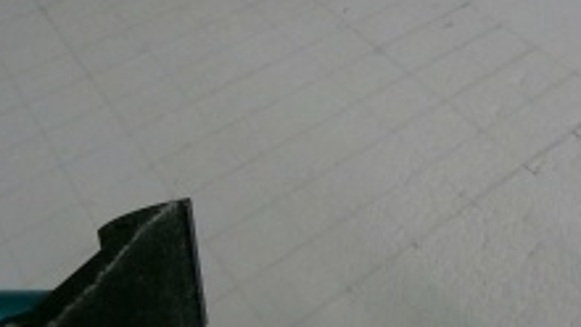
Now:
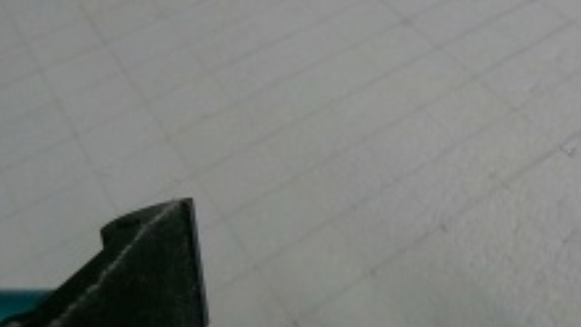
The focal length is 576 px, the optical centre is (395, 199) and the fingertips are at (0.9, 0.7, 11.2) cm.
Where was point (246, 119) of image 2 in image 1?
[227, 147]
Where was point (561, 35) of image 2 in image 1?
[524, 60]
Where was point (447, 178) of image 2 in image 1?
[419, 197]
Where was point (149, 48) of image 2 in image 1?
[131, 81]
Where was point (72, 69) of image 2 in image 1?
[57, 102]
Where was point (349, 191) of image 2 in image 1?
[326, 212]
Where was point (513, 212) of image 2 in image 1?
[481, 228]
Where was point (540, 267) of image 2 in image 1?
[507, 279]
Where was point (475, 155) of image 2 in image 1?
[445, 175]
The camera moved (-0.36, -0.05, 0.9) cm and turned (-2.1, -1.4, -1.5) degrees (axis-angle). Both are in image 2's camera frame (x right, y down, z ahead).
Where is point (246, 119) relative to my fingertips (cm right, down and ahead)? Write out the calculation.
Match in image 1: (227, 147)
Lens distortion: small
Without the rotation = (227, 147) rotated by (2.1, 1.4, 1.5) degrees = (243, 122)
Disparity in x = 243 - 246 = -3 px, too small to triangulate
Estimated depth ≈ 18.5 cm
Right of the camera = (x - centre x) * depth / focal length = (246 - 395) * 18.5 / 576 = -4.8 cm
Down from the camera = (y - centre y) * depth / focal length = (119 - 199) * 18.5 / 576 = -2.6 cm
From the fingertips = (right, down, depth) - fingertips = (-4.8, -2.6, 18.5) - (0.9, 0.7, 11.2) = (-5.7, -3.3, 7.3) cm
Between the fingers? no
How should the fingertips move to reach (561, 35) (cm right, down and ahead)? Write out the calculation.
Match in image 1: (524, 60)
Lens distortion: small
Without the rotation = (524, 60) rotated by (2.1, 1.4, 1.5) degrees = (544, 40)
Disparity in x = 544 - 561 = -17 px
Pixels from centre = 544 - 395 = 149 px
Depth = (focal length * move right - pixels from centre * move ahead) / disparity = (576 * (-0.36) - 149 * 0.9) / (-17) = (-207.36 - 134.1) / (-17) = -341.46 / (-17) = 20.1 cm
Right of the camera = (x - centre x) * depth / focal length = (561 - 395) * 20.1 / 576 = 5.8 cm
Down from the camera = (y - centre y) * depth / focal length = (35 - 199) * 20.1 / 576 = -5.7 cm
From the fingertips = (right, down, depth) - fingertips = (5.8, -5.7, 20.1) - (0.9, 0.7, 11.2) = (4.9, -6.4, 8.9) cm
Between the fingers? no
